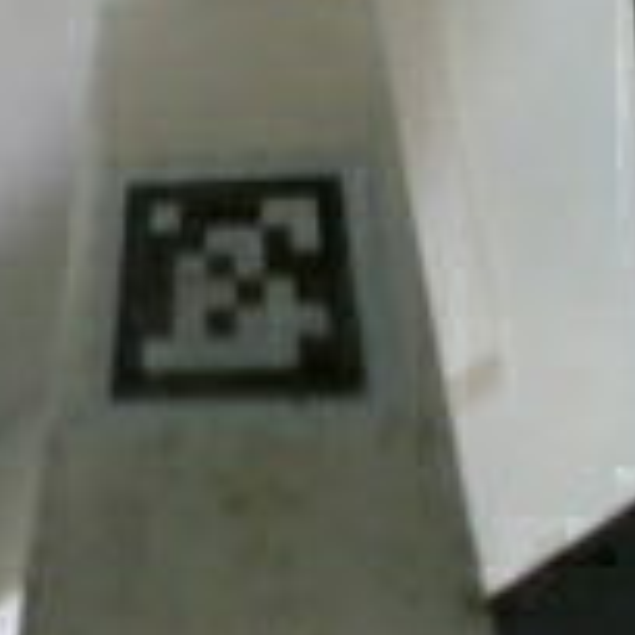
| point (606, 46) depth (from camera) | 12.2 centimeters |
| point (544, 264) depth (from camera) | 13.1 centimeters |
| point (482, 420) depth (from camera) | 13.8 centimeters |
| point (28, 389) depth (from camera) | 15.8 centimeters |
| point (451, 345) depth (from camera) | 13.3 centimeters |
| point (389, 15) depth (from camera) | 11.8 centimeters |
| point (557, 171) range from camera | 12.7 centimeters |
